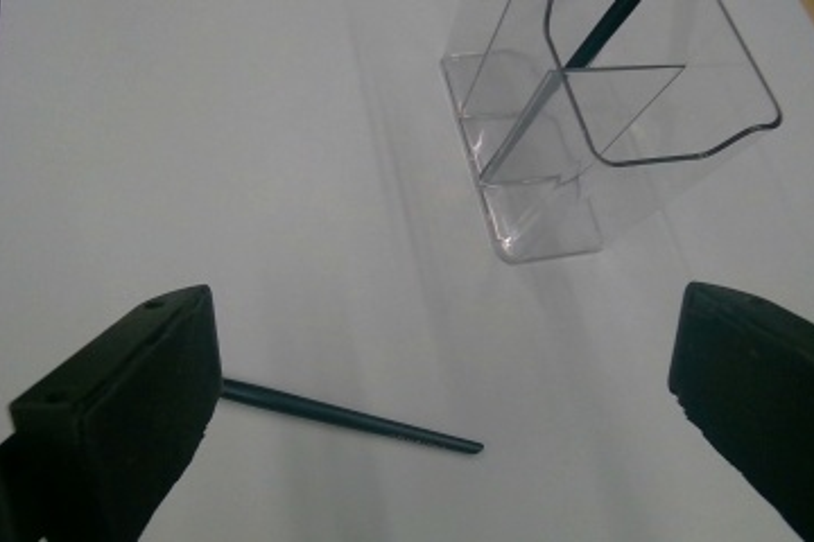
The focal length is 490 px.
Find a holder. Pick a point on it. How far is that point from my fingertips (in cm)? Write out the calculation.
Where the fingertips would meet: at (440, 299), depth ≈ 11.2 cm
Holder: at (611, 95), depth ≈ 19.2 cm
Ahead = object depth − fingertip depth = 19.2 − 11.2 = 8.0 cm
Right of the fingertips ≈ 7.4 cm
Down from the fingertips ≈ -7.5 cm
Straight-line distance = √(ahead² + right² + down²) = √(8.0² + 7.4² + (-7.5)²) = 13.2 cm
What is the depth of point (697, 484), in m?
0.214
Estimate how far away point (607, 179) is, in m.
0.165
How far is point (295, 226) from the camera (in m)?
0.222
